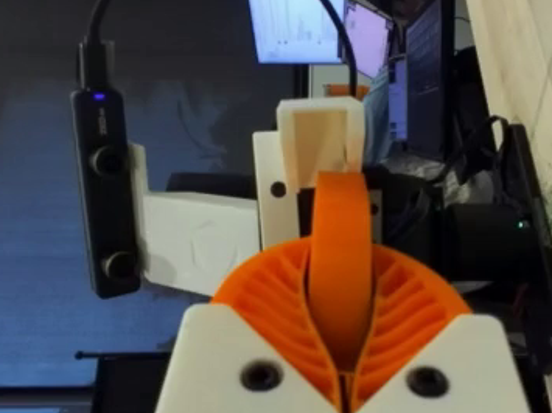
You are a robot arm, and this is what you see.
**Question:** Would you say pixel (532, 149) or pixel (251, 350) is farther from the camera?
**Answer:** Pixel (532, 149)

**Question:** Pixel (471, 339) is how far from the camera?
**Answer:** 11.5 cm

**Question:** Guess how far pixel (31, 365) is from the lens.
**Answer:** 184.0 cm

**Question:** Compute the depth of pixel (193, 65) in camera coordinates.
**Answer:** 202.6 cm

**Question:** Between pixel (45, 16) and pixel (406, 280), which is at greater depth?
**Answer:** Pixel (45, 16)

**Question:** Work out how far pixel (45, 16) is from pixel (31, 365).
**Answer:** 117.0 cm

